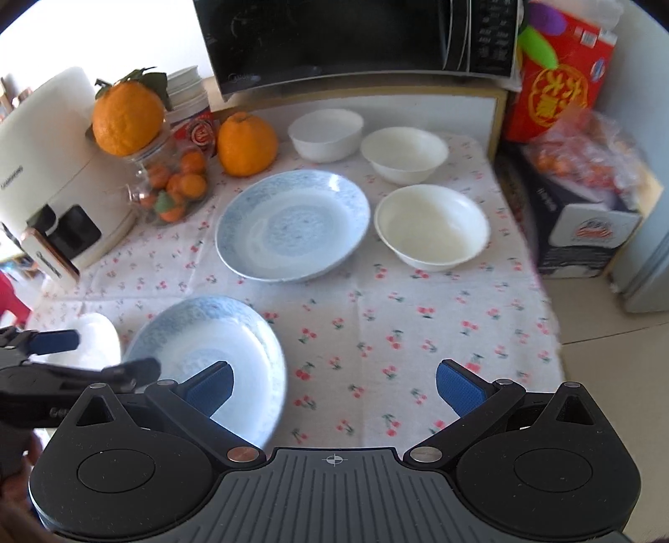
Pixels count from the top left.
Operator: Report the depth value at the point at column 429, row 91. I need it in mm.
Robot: About 422 mm.
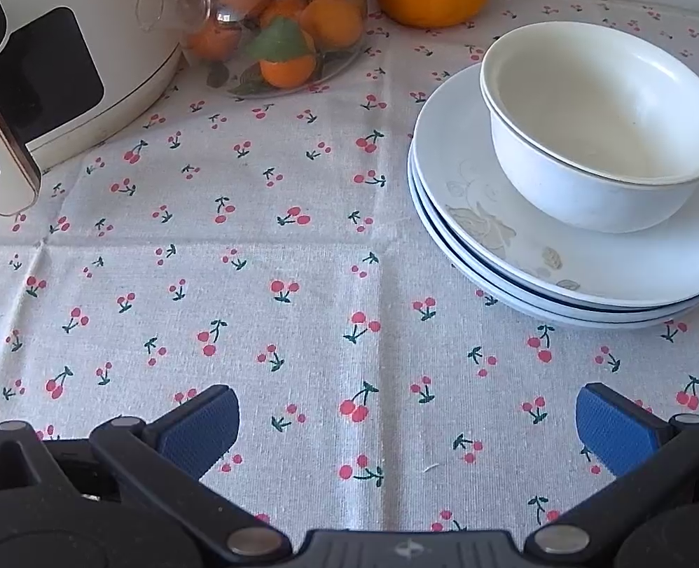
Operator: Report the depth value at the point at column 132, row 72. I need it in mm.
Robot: About 304 mm.
